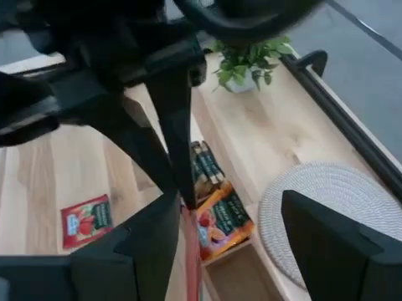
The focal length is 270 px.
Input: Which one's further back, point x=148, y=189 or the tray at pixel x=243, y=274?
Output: Point x=148, y=189.
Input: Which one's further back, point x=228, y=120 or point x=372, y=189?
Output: Point x=228, y=120.
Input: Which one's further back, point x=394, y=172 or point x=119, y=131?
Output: Point x=394, y=172.
